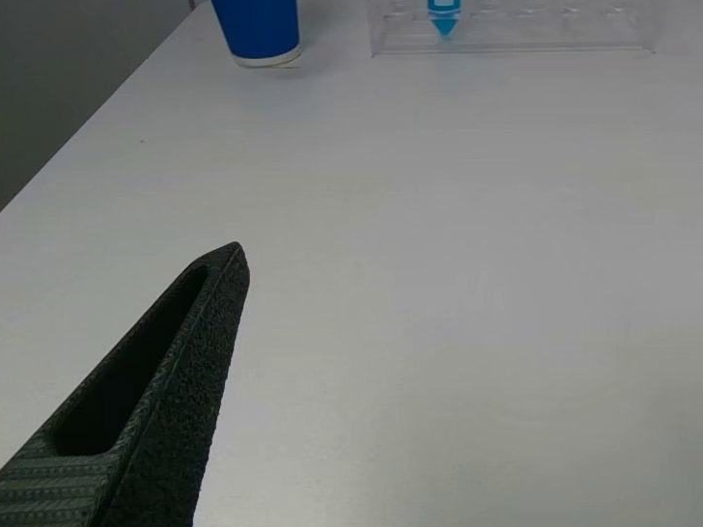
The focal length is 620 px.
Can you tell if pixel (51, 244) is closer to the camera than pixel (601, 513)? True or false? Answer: False
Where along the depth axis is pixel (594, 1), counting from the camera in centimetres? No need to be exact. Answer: 54 cm
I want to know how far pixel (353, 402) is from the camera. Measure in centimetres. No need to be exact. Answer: 26 cm
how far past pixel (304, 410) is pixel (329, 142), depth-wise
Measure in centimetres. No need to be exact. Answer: 17 cm
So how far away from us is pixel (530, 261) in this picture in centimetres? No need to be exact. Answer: 31 cm
